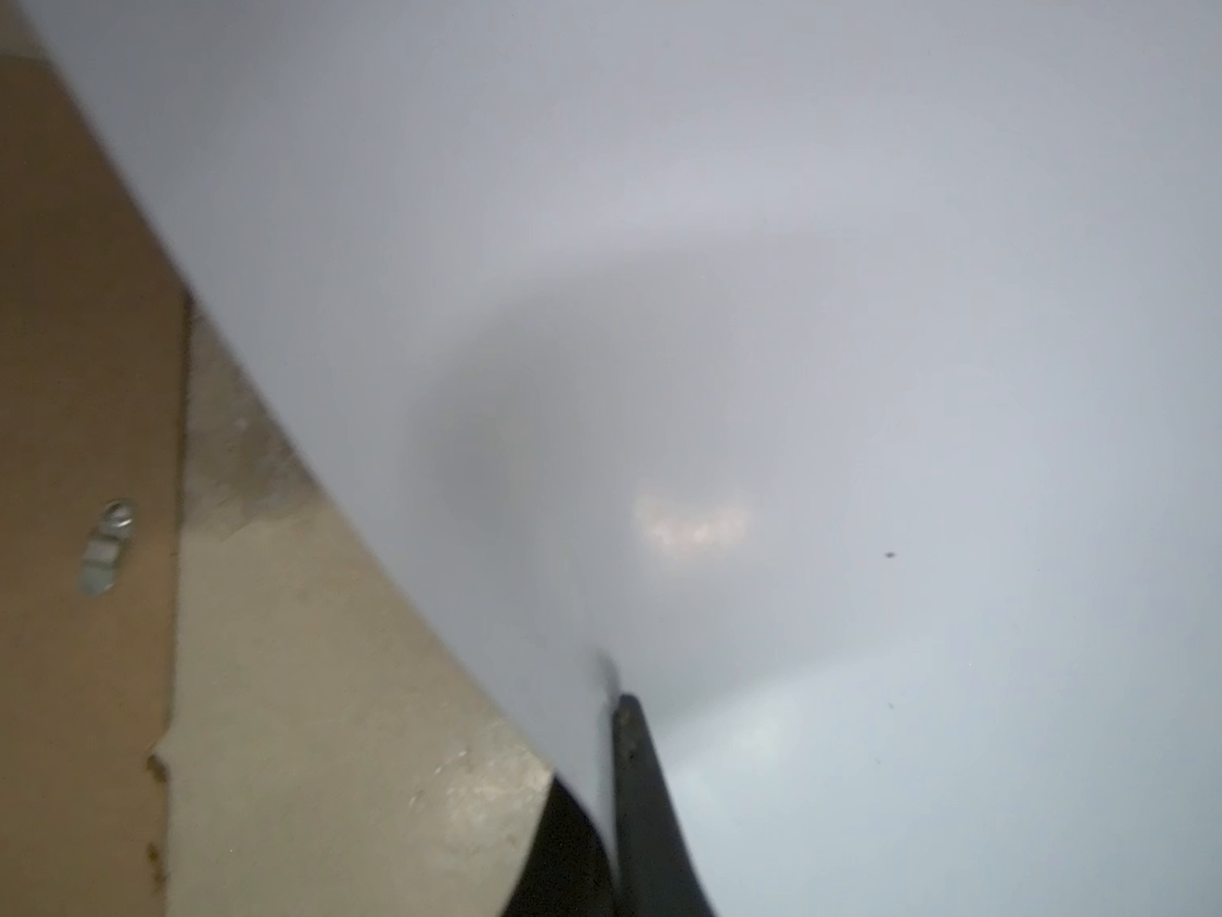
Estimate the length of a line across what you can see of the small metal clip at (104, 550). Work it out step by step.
True span ≈ 2.5 cm
Edge pixels: (90, 594), (121, 501)
Apparent span = √((121 − 90)² + (594 − 501)²) = 98 px
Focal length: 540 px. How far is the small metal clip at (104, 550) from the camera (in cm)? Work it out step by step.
Distance = focal length × true span / apparent span = 540 × 2.5 / 98 = 13.8 cm
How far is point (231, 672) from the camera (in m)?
0.152
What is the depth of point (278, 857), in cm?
15.6
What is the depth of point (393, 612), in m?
0.158
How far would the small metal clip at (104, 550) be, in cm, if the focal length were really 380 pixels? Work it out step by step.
Distance = focal length × true span / apparent span = 380 × 2.5 / 98 = 9.7 cm
